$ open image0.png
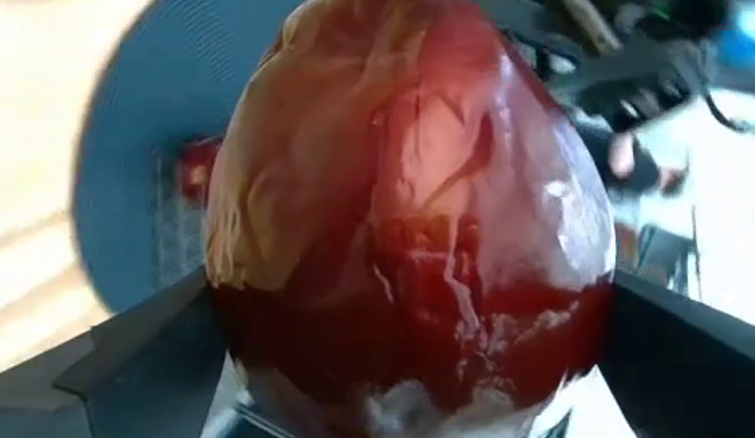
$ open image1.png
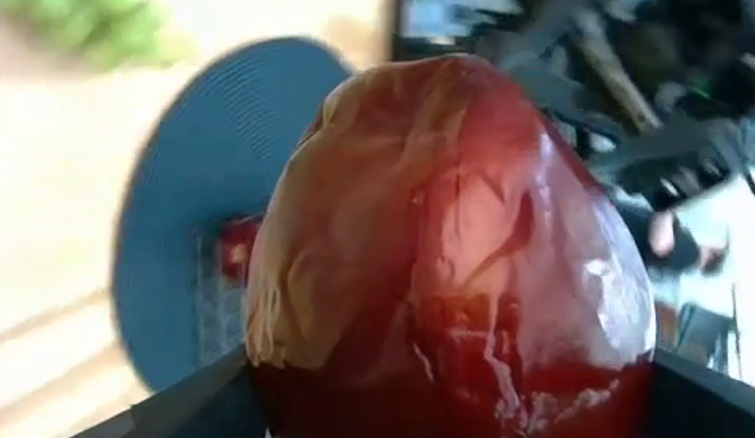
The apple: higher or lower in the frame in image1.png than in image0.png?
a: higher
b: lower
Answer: b
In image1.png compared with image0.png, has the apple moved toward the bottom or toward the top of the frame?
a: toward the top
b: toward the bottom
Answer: b
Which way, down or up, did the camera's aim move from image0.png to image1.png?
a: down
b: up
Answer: b
